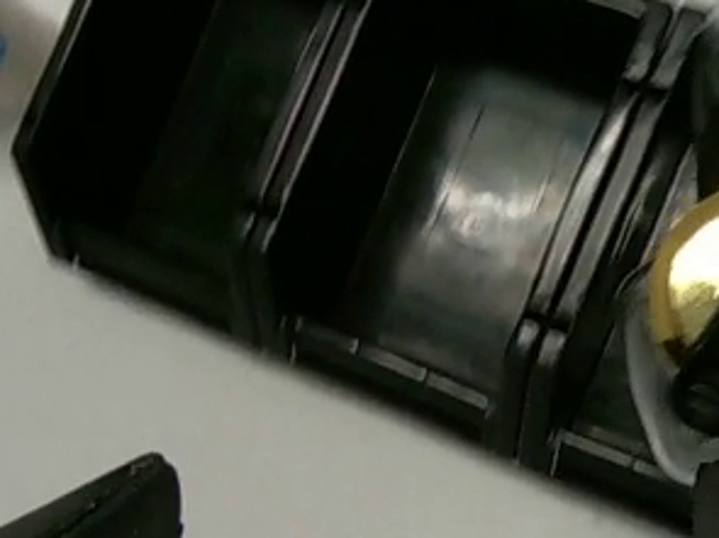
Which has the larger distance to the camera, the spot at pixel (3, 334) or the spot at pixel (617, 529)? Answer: spot at pixel (3, 334)
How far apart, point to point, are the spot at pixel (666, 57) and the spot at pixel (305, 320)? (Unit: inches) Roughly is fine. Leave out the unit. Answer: 7
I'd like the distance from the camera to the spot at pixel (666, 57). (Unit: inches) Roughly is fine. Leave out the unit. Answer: 13
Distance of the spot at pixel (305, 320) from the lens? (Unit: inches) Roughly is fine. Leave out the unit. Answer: 16
